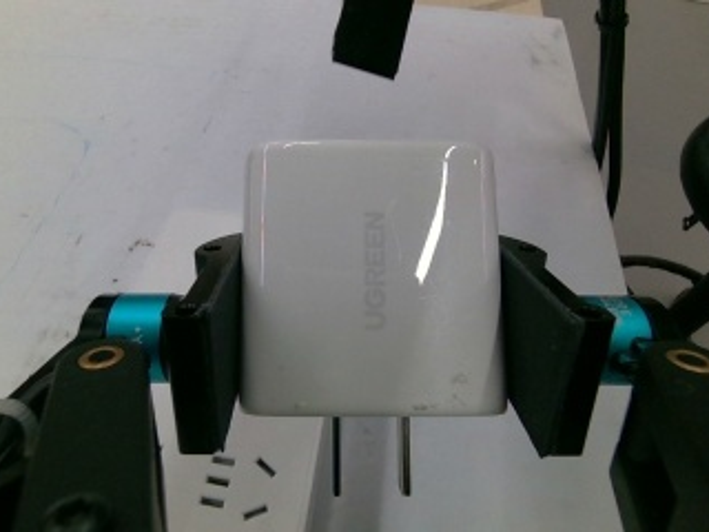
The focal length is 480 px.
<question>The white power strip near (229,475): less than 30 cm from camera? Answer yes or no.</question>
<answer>yes</answer>
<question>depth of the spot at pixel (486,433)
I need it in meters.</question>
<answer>0.197 m</answer>
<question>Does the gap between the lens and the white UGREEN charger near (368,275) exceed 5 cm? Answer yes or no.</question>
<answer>yes</answer>
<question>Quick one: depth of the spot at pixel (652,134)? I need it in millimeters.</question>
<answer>1451 mm</answer>
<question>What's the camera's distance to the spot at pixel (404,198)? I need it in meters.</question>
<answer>0.082 m</answer>
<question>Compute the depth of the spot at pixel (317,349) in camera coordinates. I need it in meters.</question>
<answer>0.080 m</answer>
